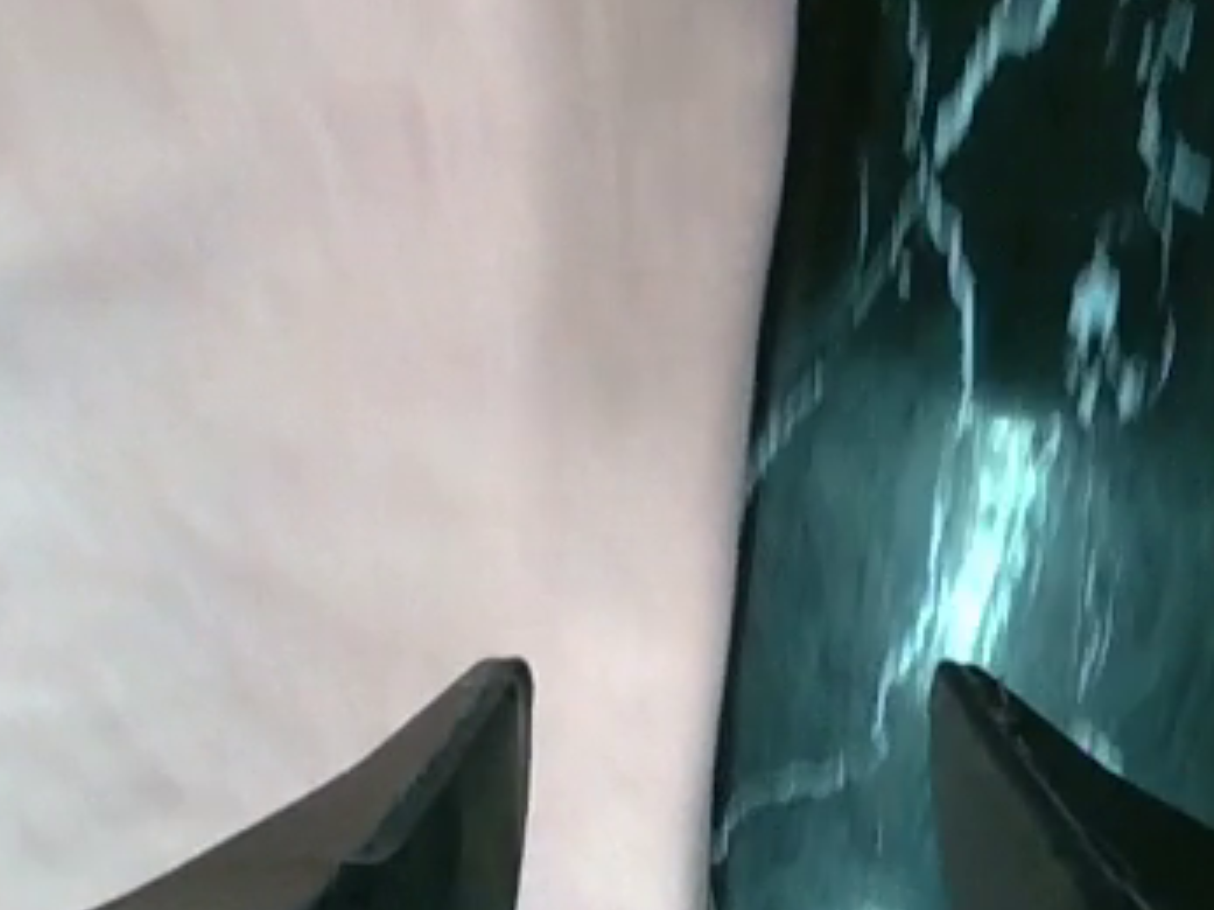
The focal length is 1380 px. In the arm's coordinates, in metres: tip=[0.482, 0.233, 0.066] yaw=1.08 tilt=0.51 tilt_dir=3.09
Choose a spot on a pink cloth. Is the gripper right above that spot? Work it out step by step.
Pink cloth: at (204, 92)
Spot straight below the gripper: (814, 498)
Offset right in the picture ≈ -0.080 m
Offset up in the picture ≈ 0.056 m
Picture right, in the arm's axes = (cos(yaw), sin(yaw)) = (cos(1.08), sin(1.08)) = (0.471, 0.882)
Picture up, in the arm's axes = (-sin(yaw), cos(yaw)) = (-0.882, 0.471)
Move = offset right * picture right + offset up * picture up = -0.080 * (0.471, 0.882) + 0.056 * (-0.882, 0.471) = (-0.087, -0.044) m
New position = tip + move = (0.482, 0.233) + (-0.087, -0.044) = (0.395, 0.189) m
Distance to move = sqrt((-0.087)^2 + (-0.044)^2) = 0.097 m
Lined up (within 0.02 m)? 0.097 >= 0.02, so no
